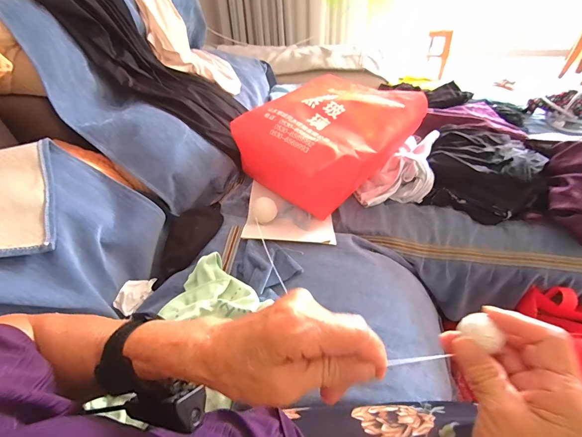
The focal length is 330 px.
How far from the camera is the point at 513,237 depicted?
702mm

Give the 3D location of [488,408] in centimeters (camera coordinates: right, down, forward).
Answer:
(12.8, 12.3, 21.6)

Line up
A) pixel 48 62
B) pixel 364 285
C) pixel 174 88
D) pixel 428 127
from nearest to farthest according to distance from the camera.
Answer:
pixel 364 285
pixel 48 62
pixel 174 88
pixel 428 127

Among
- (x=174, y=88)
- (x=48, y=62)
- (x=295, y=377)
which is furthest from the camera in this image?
(x=174, y=88)

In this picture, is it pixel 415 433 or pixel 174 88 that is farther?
pixel 174 88

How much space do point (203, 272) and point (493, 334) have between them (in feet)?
1.568

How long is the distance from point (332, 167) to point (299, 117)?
7.11 inches

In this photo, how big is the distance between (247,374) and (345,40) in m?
1.812

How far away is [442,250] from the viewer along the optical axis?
710 mm

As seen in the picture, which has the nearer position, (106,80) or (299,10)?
(106,80)

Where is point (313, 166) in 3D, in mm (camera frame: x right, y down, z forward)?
(44, -103, 660)

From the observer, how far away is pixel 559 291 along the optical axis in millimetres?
665

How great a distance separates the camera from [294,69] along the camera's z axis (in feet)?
4.378

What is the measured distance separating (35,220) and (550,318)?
3.116 ft

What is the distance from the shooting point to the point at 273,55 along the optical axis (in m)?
1.367

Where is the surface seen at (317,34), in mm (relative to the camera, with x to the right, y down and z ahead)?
(136, -957, 1730)

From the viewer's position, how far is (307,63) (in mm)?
1323

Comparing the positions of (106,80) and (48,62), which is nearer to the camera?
(48,62)

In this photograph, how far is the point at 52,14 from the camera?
0.697 m

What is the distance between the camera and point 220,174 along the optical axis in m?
0.821

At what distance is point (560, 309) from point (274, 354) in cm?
70.9

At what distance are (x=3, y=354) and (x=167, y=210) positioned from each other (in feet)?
1.757

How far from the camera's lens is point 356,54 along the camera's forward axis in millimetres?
1370
